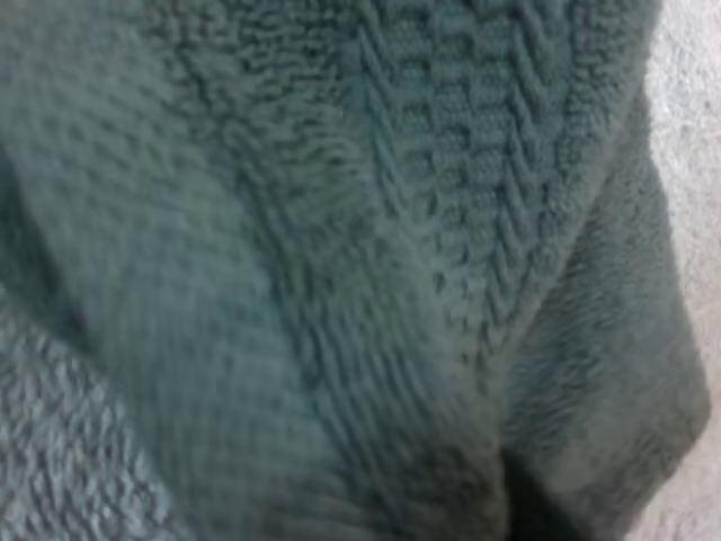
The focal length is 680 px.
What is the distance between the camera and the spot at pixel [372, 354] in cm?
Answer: 8.7
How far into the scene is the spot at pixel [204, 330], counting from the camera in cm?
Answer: 8.3
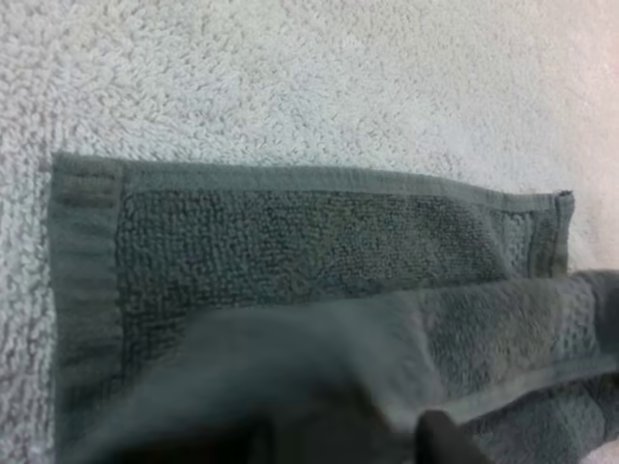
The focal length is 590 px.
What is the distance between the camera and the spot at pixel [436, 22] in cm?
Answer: 20.1
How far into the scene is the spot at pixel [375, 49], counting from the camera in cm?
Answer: 17.6
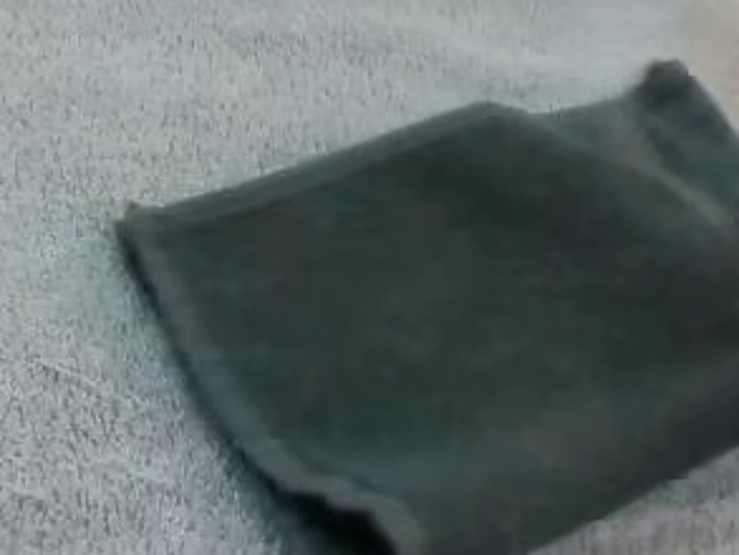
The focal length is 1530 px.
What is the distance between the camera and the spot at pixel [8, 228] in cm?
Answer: 36.3
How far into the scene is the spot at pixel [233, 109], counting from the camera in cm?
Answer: 41.7
